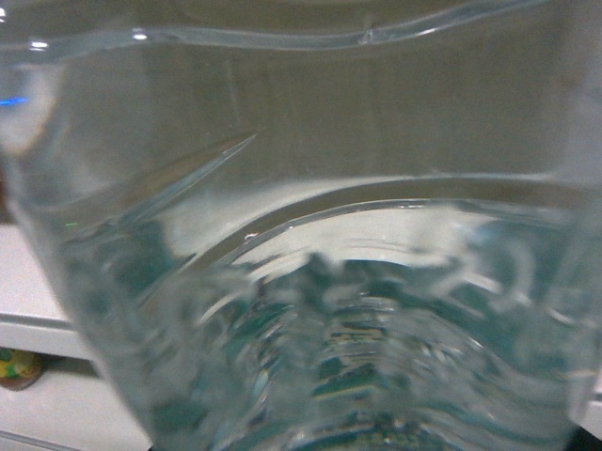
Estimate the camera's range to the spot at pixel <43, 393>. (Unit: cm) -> 61.2 cm or so.
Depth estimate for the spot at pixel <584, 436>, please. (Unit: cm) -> Around 7.9 cm.
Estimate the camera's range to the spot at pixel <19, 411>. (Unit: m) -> It's roughly 0.590 m from the lens.
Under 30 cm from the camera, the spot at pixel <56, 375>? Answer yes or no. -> No.
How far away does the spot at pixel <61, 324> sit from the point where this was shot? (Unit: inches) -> Roughly 12.3 in from the viewpoint.
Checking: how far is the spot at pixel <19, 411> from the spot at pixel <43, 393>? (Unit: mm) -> approx 36 mm
